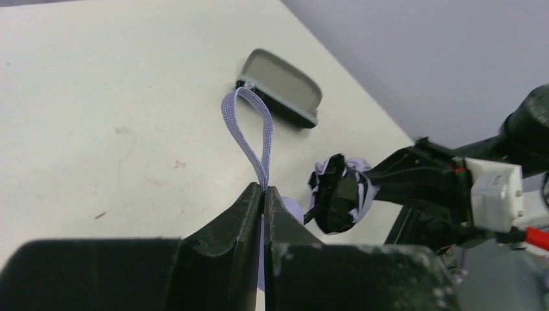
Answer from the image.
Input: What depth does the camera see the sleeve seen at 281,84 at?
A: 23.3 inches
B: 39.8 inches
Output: A: 23.3 inches
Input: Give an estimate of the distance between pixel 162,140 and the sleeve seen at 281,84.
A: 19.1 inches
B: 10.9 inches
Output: B: 10.9 inches
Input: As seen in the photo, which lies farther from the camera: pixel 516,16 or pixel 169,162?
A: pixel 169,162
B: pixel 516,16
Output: B: pixel 516,16
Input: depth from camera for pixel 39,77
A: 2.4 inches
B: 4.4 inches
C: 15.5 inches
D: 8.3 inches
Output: C: 15.5 inches
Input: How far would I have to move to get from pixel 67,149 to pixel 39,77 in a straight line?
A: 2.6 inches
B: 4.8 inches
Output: B: 4.8 inches
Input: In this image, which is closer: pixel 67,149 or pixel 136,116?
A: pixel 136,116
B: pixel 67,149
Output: B: pixel 67,149
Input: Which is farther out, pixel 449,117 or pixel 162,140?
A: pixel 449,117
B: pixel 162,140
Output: A: pixel 449,117
